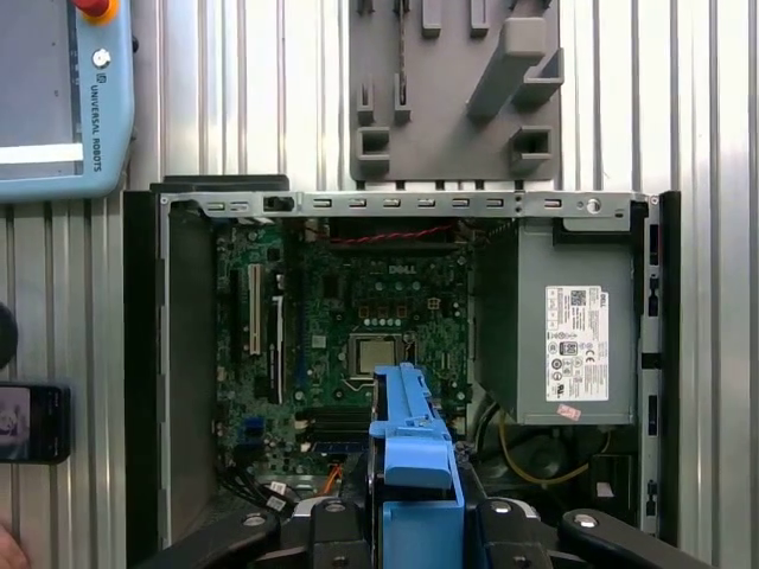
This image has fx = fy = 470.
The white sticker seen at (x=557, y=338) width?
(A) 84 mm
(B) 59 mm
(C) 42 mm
(C) 42 mm
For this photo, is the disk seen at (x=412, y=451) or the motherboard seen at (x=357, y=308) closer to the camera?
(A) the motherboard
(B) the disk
(B) the disk
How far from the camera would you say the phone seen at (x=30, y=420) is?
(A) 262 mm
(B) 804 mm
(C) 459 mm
(C) 459 mm
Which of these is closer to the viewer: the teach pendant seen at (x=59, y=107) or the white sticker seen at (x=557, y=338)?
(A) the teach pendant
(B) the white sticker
(B) the white sticker
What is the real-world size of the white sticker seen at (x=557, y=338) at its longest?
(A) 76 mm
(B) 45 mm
(A) 76 mm
